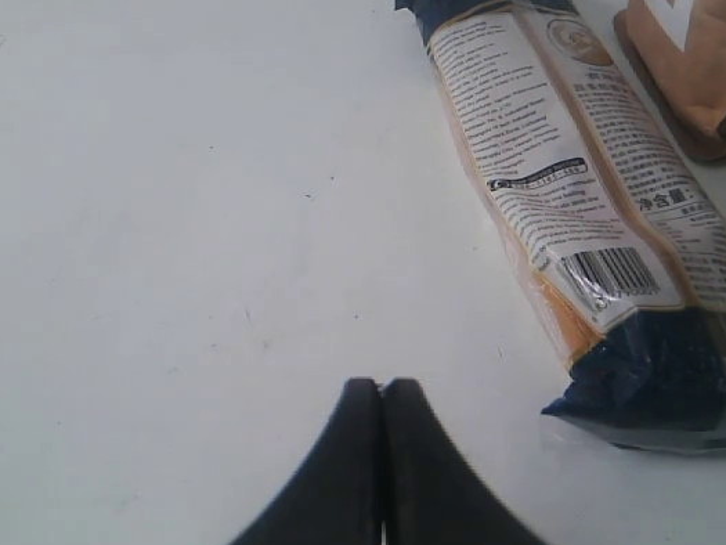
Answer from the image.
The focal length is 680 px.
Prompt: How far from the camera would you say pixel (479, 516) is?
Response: Estimated at 7.6 centimeters.

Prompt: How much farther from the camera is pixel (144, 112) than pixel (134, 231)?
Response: Pixel (144, 112) sits 4.8 centimeters further back.

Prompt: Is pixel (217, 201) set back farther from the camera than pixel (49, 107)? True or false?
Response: False.

